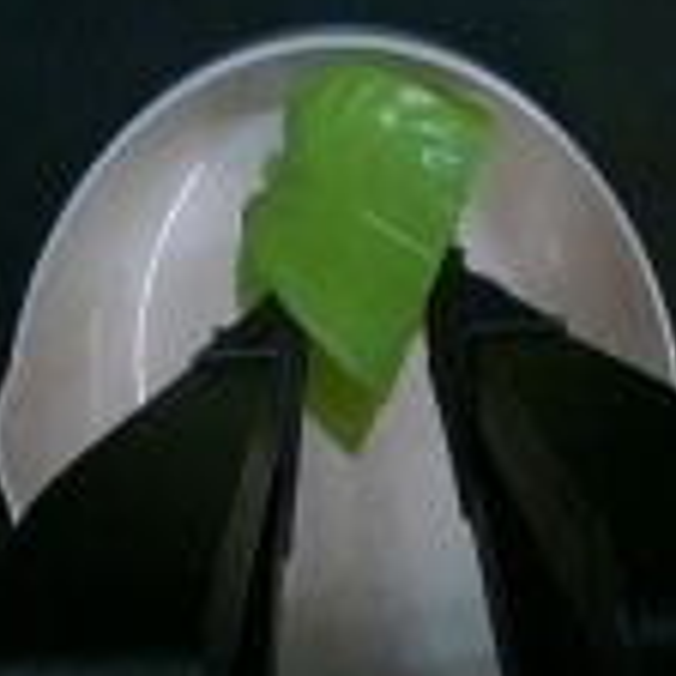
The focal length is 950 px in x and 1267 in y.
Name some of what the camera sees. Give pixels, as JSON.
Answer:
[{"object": "white bowl", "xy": [129, 389]}]

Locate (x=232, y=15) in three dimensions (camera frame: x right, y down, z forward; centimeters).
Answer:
(-2.0, -4.7, 17.8)

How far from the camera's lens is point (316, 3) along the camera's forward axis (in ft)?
0.58

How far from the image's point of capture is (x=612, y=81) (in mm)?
178

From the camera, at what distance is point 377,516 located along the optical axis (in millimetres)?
202

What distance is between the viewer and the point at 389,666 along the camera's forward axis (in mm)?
206

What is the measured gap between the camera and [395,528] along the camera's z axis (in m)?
0.20

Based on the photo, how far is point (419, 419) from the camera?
0.20 meters

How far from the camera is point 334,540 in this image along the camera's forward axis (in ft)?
0.67

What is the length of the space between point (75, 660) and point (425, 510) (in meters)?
0.13

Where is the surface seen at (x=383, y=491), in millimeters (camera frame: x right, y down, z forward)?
(9, 23, 201)

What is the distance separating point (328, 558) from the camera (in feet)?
0.67
